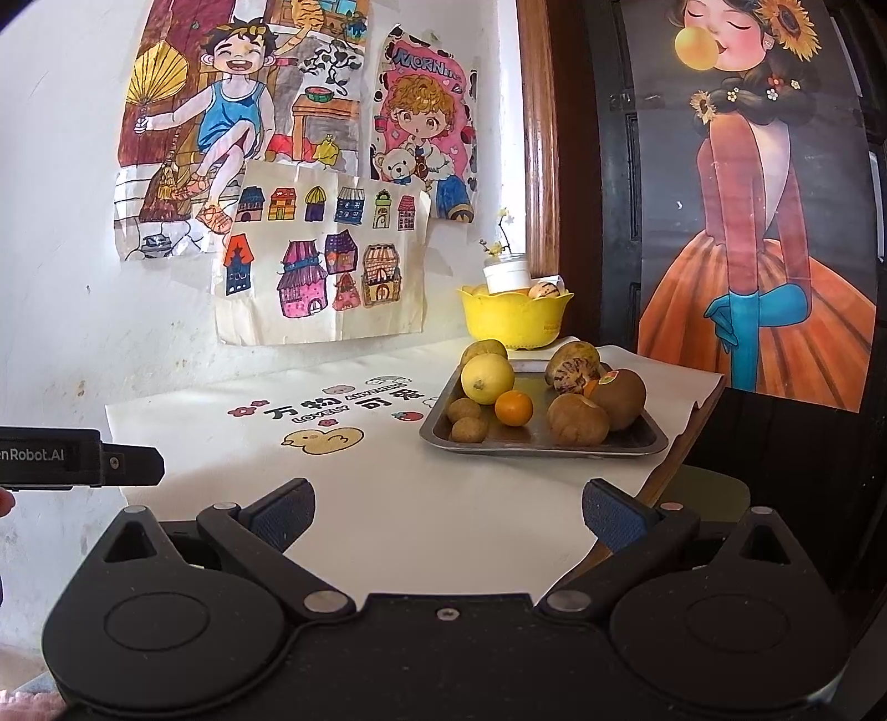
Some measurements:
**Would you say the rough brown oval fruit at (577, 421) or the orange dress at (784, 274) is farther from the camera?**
The orange dress is the farther one.

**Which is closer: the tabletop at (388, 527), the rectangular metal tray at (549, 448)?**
The nearer one is the tabletop.

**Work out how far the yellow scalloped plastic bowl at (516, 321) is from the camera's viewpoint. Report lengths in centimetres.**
Roughly 67.8 cm.

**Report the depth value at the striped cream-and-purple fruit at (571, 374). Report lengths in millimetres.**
Close to 431 mm.

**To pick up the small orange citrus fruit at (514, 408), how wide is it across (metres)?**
Maybe 0.035 m.

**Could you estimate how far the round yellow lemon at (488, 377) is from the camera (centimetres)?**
Maybe 42.1 cm.

